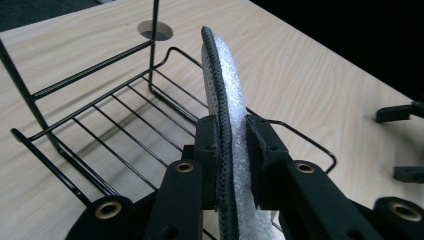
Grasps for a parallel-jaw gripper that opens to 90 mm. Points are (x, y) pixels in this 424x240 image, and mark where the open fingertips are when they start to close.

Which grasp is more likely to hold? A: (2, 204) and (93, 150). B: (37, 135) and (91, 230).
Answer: A

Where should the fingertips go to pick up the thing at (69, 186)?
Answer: [[38, 195], [78, 166]]

